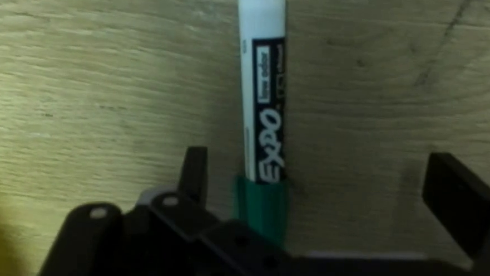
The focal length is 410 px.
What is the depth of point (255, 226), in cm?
18.4
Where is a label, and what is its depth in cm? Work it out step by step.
Location: (269, 47)
Edge pixels: (269, 39), (269, 183)
Apparent span = 183 - 39 = 144 px
Real span ≈ 6.1 cm
Depth = focal length * real span / apparent span = 410 * 6.1 / 144 = 17.4 cm
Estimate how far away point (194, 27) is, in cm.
17.3
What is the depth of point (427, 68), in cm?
17.0
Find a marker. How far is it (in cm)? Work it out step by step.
Location: (262, 4)
Edge pixels: (242, 88), (285, 88)
Apparent span = 285 - 242 = 43 px
Real span ≈ 1.8 cm
Depth = focal length * real span / apparent span = 410 * 1.8 / 43 = 17.2 cm
